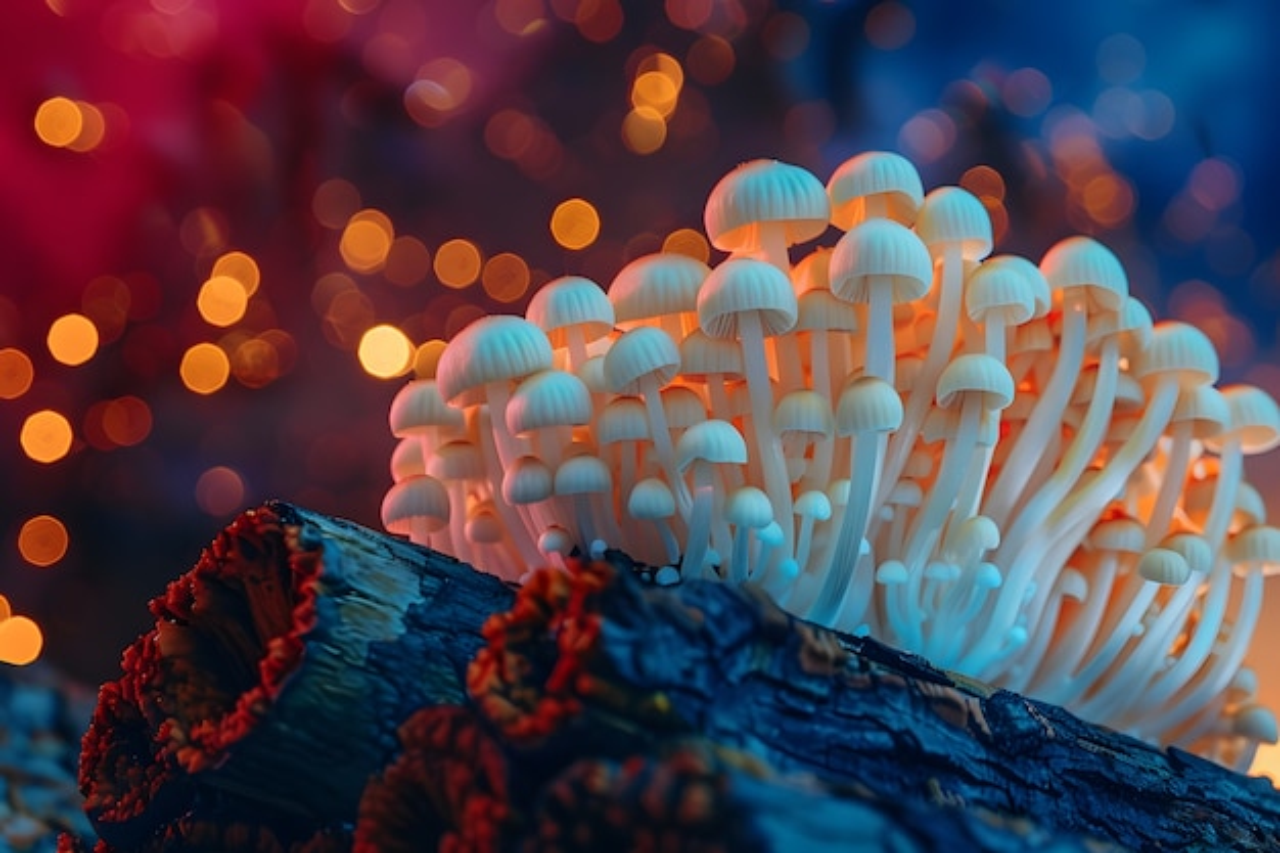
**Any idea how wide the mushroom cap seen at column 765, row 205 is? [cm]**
1.5

